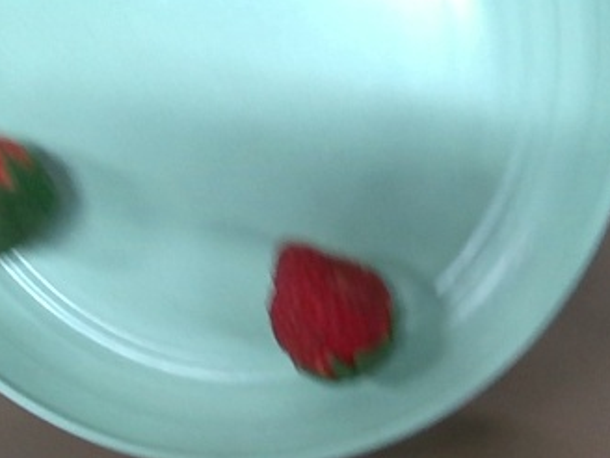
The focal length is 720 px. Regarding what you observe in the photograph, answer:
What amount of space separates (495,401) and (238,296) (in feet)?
0.260

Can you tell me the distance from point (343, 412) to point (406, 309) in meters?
0.033

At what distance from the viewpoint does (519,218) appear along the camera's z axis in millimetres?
178

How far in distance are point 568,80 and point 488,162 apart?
1.03 inches

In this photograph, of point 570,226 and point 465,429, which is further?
point 465,429

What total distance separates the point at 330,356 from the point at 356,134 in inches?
2.24

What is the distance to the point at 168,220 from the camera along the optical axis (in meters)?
0.200

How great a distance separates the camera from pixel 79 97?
19.6cm

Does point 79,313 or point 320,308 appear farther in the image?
point 79,313

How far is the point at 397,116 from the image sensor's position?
18.5cm

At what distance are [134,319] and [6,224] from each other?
43 millimetres

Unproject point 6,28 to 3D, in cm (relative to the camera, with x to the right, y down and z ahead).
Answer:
(-7.7, -5.1, 19.3)

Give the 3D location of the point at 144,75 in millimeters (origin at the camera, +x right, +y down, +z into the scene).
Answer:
(-41, -39, 192)

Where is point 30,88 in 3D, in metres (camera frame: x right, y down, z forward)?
(-0.073, -0.037, 0.197)

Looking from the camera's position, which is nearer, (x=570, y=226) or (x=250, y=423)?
(x=570, y=226)

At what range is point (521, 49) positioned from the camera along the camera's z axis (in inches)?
6.85

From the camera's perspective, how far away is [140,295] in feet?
0.674

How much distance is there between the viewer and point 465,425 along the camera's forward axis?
205 mm

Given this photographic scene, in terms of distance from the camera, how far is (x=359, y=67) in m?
0.184

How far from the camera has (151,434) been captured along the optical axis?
19.7 cm

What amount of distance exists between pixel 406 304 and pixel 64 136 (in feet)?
0.336
